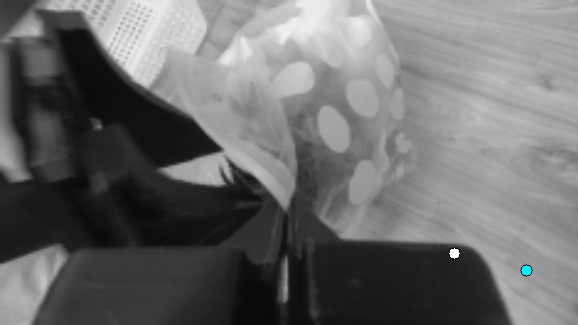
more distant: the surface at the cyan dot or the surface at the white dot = the surface at the cyan dot
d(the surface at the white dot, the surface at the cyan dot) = 30.3 centimetres
